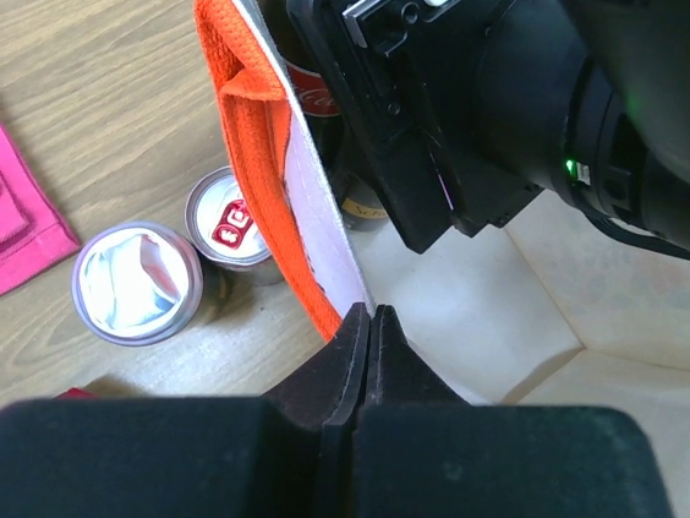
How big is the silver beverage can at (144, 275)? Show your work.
Real size ≈ 5.5 cm
Opposite edges: (122, 224), (170, 336)
Size in pixels = √((170 - 122)² + (336 - 224)²) = 122 px
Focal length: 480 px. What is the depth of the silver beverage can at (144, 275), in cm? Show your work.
Distance from the camera = focal length · real size / size in pixels = 480 · 5.5 / 122 = 21.6 cm
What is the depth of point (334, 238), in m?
0.14
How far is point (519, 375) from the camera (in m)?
0.39
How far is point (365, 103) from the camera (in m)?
0.14
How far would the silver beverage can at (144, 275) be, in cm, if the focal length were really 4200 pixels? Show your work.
Distance from the camera = focal length · real size / size in pixels = 4200 · 5.5 / 122 = 189.3 cm
